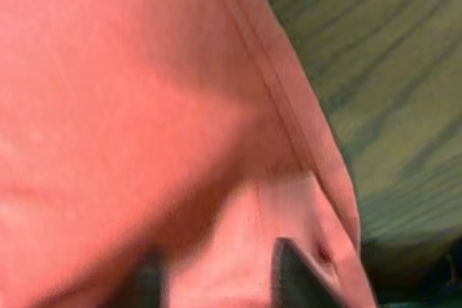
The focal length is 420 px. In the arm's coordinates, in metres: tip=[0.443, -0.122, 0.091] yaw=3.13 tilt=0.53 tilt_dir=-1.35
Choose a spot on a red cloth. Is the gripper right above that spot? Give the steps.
Red cloth: pixel (66, 122)
Where the gripper would land: (246, 216)
Offset right in the image: about -0.089 m
Offset up in the image: about 0.043 m
Image right, in the arm's axes = (cos(yaw), sin(yaw)) = (cos(3.13), sin(3.13)) = (-1.000, 0.012)
Image up, in the arm's axes = (-sin(yaw), cos(yaw)) = (-0.012, -1.000)
Move = offset right * image right + offset up * image up = -0.089 * (-1.000, 0.012) + 0.043 * (-0.012, -1.000) = (0.088, -0.044) m
New position = tip + move = (0.443, -0.122) + (0.088, -0.044) = (0.531, -0.166) m
Length of the move = sqrt(0.088^2 + (-0.044)^2) = 0.098 m
Lined up (within 0.02 m)? 0.098 >= 0.02, so no
